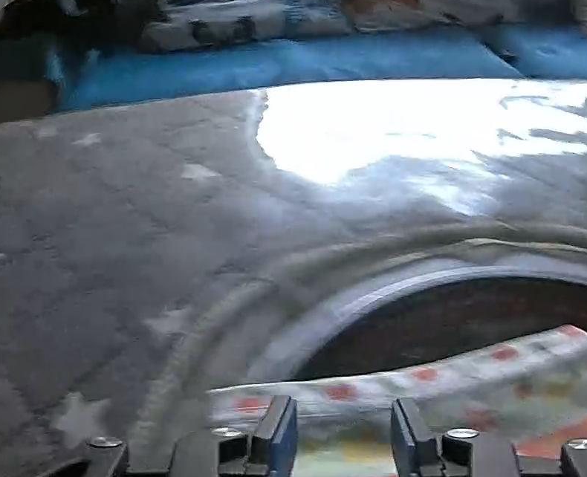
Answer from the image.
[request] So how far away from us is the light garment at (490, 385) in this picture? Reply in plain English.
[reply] The camera is separated from the light garment at (490, 385) by 20.0 cm.
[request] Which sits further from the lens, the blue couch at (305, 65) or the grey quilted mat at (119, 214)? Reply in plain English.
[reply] Of the grey quilted mat at (119, 214) and the blue couch at (305, 65), the one sitting further away is the blue couch.
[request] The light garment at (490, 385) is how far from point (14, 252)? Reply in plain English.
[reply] Measured in 3D, the distance from point (14, 252) to the light garment at (490, 385) is 25.6 cm.
